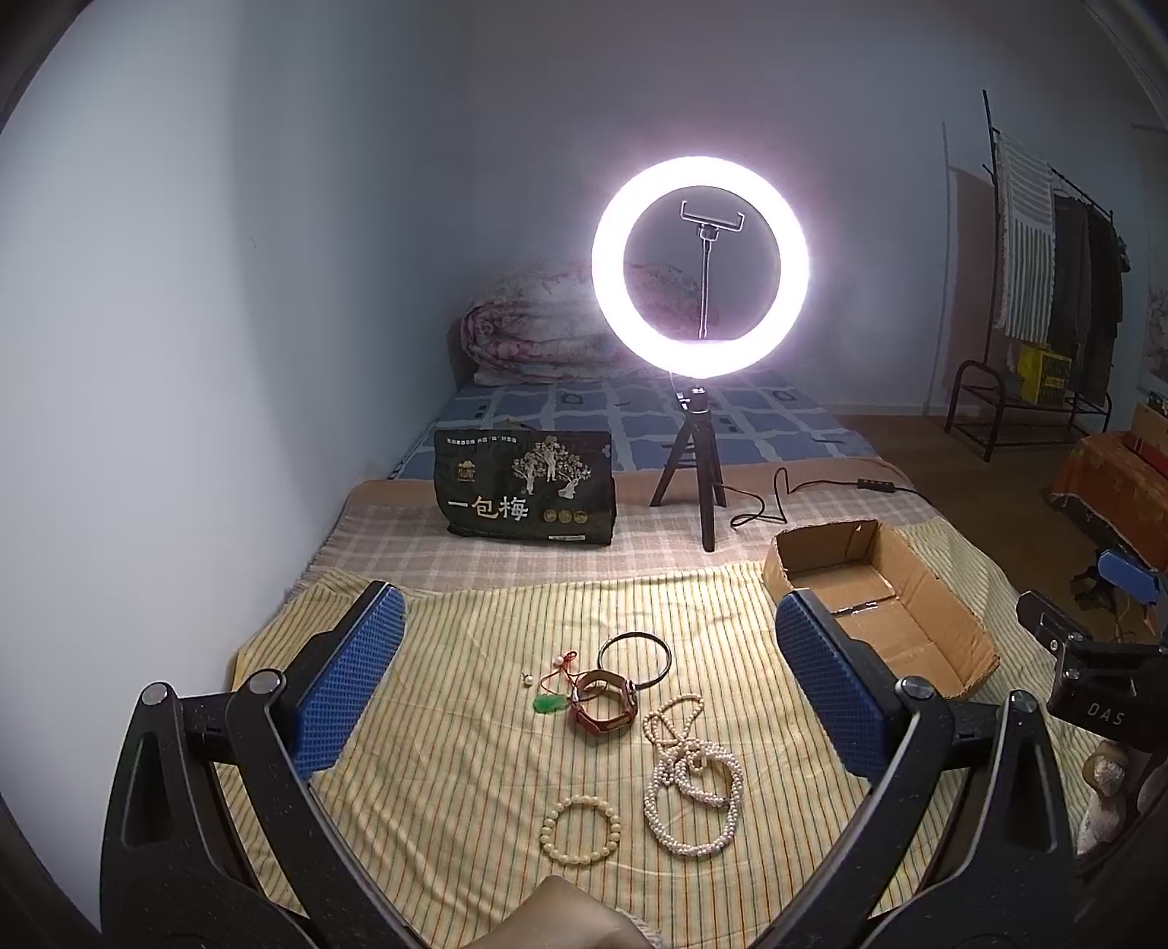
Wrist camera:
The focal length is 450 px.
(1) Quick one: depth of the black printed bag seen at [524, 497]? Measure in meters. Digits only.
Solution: 0.571
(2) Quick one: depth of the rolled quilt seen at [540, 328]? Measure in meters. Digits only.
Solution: 1.233
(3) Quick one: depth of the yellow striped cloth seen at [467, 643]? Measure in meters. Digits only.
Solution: 0.428
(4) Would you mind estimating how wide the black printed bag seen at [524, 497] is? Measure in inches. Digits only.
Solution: 5.8
